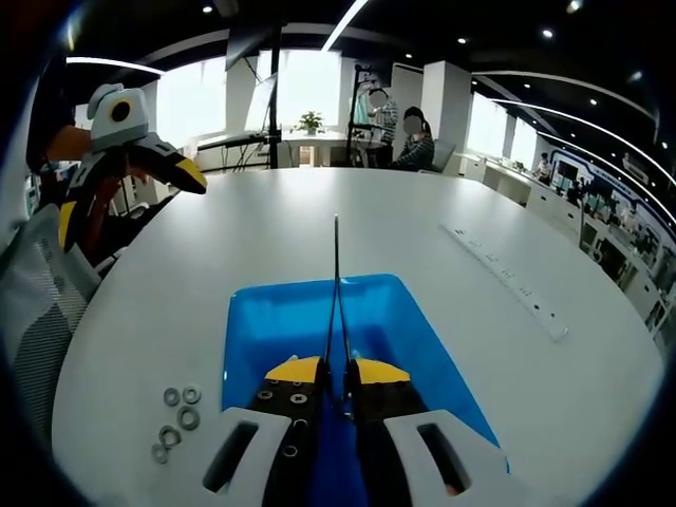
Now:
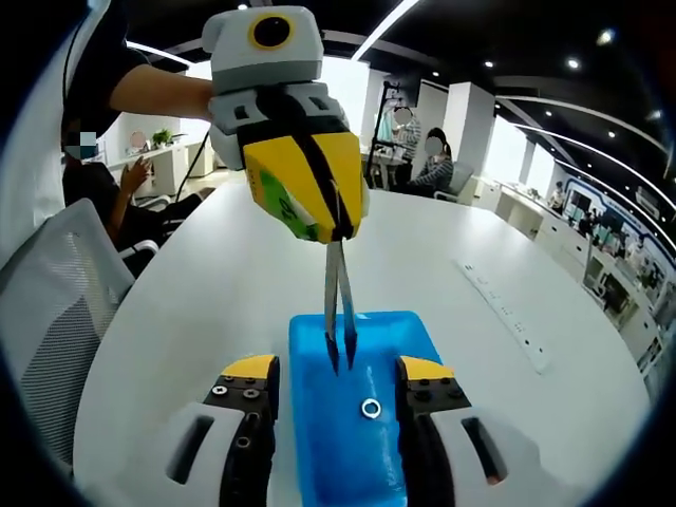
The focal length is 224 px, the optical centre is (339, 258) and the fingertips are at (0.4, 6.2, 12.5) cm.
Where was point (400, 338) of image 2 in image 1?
[382, 306]
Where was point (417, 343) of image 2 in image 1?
[402, 312]
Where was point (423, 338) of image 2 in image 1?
[408, 305]
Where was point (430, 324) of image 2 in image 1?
[417, 289]
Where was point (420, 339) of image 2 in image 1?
[406, 307]
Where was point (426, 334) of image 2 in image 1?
[412, 300]
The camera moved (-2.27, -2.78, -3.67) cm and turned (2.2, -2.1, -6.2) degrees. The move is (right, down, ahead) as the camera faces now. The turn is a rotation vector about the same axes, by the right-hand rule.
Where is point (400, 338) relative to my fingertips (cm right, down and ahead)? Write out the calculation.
Same point in image 1: (382, 306)
Lens distortion: too large to triangulate
Depth by eye ≈ 21.3 cm
Right of the camera ≈ 6.3 cm
Down from the camera ≈ 8.3 cm
Offset = (right, down, depth) - fingertips = (6.3, 8.3, 21.3) - (0.4, 6.2, 12.5) = (5.9, 2.1, 8.8) cm
Would the fingertips close on that exact spot? no
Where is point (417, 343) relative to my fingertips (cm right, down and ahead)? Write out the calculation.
Same point in image 1: (402, 312)
Lens distortion: too large to triangulate
Depth by eye ≈ 19.1 cm
Right of the camera ≈ 7.4 cm
Down from the camera ≈ 8.1 cm
Offset = (right, down, depth) - fingertips = (7.4, 8.1, 19.1) - (0.4, 6.2, 12.5) = (7.0, 1.9, 6.6) cm
Would the fingertips close on that exact spot? no
